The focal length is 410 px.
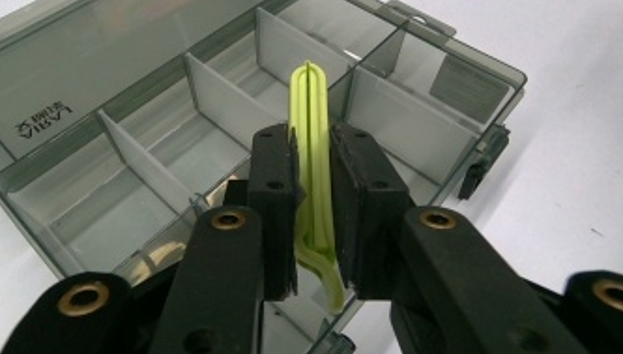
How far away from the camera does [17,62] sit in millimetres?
227

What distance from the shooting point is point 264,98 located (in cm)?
23.0

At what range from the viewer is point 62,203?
18.3cm

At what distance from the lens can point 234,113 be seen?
19.1 centimetres

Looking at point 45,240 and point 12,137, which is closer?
point 45,240

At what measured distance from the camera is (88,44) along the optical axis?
9.43 inches

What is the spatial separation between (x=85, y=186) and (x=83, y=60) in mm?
91

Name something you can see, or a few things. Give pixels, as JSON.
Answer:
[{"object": "organizer box", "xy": [410, 88]}]

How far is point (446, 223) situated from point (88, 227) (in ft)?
0.54

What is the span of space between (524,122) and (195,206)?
0.620 ft

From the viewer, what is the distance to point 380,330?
6.63 inches

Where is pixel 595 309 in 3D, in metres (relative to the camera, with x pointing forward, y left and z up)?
(0.061, -0.040, -0.019)

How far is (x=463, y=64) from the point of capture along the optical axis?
8.18 inches

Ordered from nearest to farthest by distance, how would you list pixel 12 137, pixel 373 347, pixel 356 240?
pixel 356 240
pixel 373 347
pixel 12 137

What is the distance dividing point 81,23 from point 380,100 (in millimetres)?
201

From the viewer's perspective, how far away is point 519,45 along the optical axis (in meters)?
0.27

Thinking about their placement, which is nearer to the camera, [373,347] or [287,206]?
[287,206]

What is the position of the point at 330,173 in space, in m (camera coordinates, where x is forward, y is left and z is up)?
(0.098, -0.004, 0.001)
